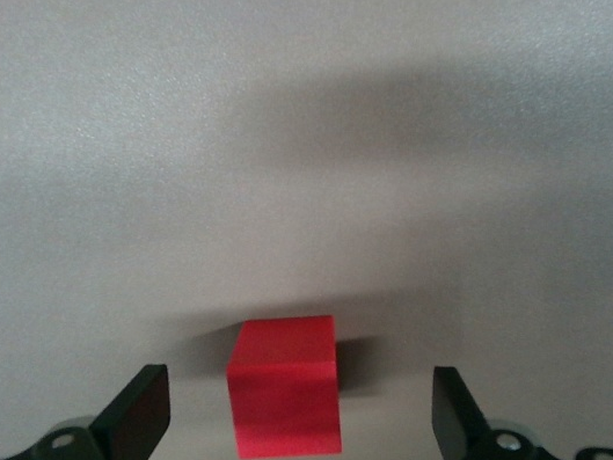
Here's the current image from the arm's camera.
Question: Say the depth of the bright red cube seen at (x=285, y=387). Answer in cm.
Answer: 13.6 cm

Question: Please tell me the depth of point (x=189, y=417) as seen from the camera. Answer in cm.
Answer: 18.3 cm

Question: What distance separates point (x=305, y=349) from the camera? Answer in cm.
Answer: 14.4 cm

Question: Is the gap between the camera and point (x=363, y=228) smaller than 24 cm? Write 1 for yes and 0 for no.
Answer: 1

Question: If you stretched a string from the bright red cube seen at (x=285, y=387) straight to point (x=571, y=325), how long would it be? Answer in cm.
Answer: 10.9 cm

